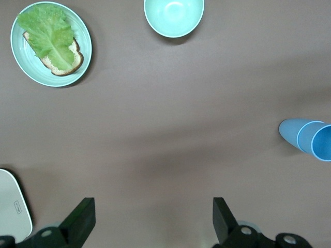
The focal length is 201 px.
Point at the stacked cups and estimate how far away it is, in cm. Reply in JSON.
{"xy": [307, 137], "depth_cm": 42.2}
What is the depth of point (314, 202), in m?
0.594
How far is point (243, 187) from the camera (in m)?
0.587
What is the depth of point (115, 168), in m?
0.579
